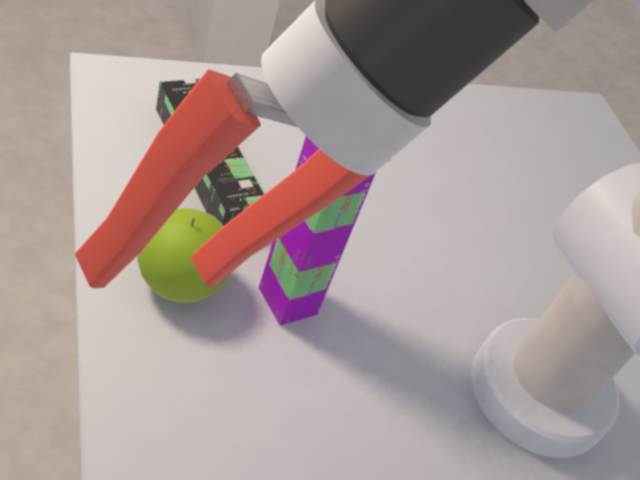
Of the two, the spot at pixel (x=638, y=19) and the spot at pixel (x=534, y=202), the one nearest the camera is the spot at pixel (x=534, y=202).
The front-to-back separation from the spot at pixel (x=398, y=40) back to the spot at pixel (x=237, y=32) is sixty-six inches.
Relative to the camera, the spot at pixel (x=328, y=258) sits at a depth of twenty-seven inches.
The spot at pixel (x=227, y=116) has a depth from the camera of eleven inches.
Going straight from the spot at pixel (x=398, y=40) to the spot at pixel (x=534, y=202) covers twenty-seven inches.
